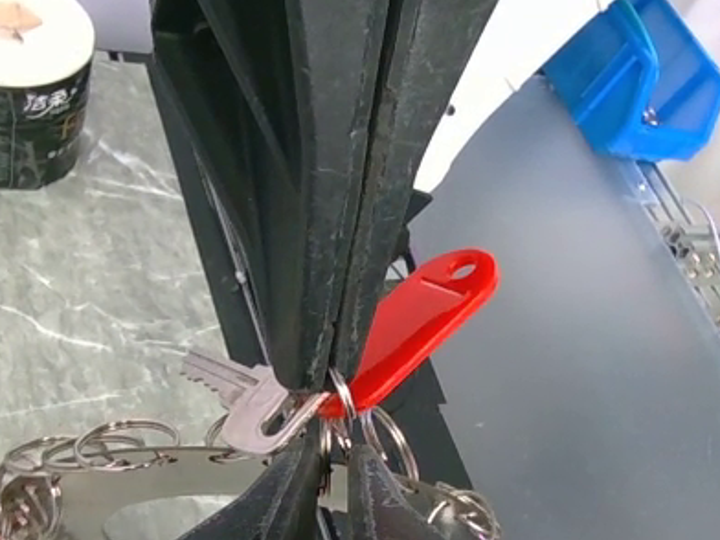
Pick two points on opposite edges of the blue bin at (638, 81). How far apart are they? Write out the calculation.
Real size ~ 17.8 cm
Opposite edges: (583, 132), (699, 45)
Size in the image = sqrt((699 - 583)**2 + (132 - 45)**2) = 145 px
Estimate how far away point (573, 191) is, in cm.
77.4
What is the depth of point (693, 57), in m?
0.840
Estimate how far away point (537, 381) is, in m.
0.608
